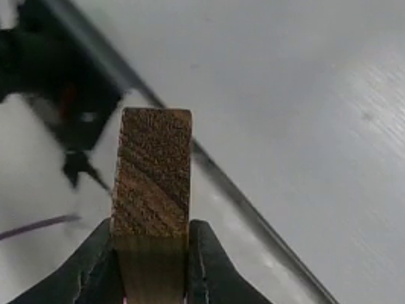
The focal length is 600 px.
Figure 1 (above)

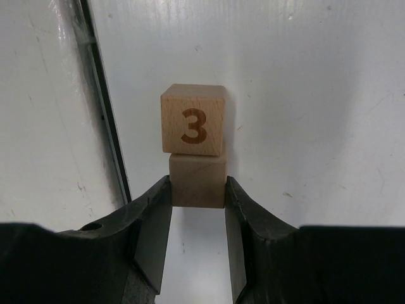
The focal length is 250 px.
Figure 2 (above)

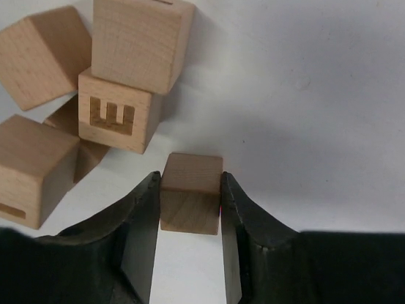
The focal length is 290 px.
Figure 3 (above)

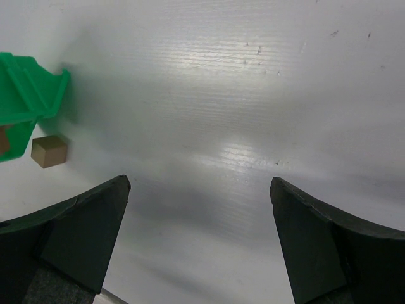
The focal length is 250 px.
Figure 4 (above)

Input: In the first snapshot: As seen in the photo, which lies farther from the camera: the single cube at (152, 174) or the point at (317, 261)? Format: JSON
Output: {"value": "point at (317, 261)"}
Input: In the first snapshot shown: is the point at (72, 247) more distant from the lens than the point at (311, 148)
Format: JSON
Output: {"value": true}
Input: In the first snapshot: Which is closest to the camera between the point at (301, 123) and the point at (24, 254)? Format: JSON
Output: {"value": "point at (301, 123)"}
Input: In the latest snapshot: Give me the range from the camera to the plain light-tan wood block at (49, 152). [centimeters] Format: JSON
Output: {"value_cm": 31.4}
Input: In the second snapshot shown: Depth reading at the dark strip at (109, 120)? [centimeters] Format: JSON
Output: {"value_cm": 15.3}
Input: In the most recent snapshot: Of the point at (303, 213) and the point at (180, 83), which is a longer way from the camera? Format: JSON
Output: {"value": "point at (180, 83)"}
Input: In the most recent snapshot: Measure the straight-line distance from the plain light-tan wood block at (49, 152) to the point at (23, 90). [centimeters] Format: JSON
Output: {"value_cm": 9.3}
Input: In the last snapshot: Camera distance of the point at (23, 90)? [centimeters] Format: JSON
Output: {"value_cm": 24.8}
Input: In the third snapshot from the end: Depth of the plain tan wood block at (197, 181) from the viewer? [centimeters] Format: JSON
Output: {"value_cm": 13.1}
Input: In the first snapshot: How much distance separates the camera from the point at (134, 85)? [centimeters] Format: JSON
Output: {"value_cm": 54.0}
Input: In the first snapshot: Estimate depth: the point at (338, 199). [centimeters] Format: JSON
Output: {"value_cm": 40.4}
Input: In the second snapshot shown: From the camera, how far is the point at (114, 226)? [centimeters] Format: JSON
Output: {"value_cm": 7.5}
